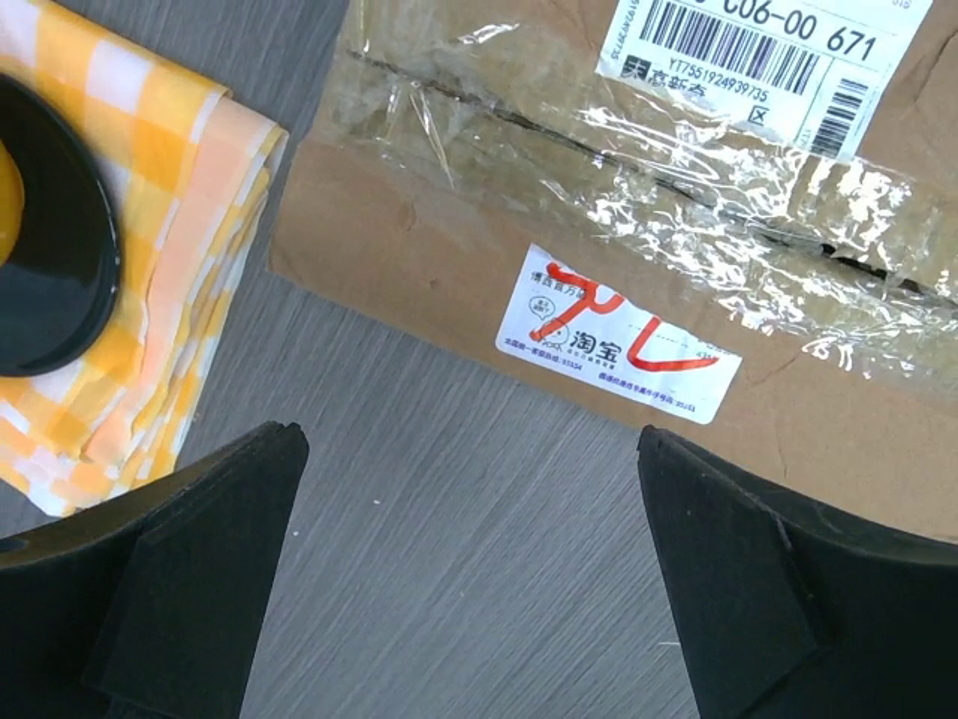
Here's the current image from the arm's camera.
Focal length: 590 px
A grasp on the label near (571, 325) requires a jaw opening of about 2.8 cm.
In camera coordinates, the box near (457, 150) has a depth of 17.7 cm.
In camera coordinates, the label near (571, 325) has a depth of 18.9 cm.
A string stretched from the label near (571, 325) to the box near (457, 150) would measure 6.5 cm.
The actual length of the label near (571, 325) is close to 7.5 cm.
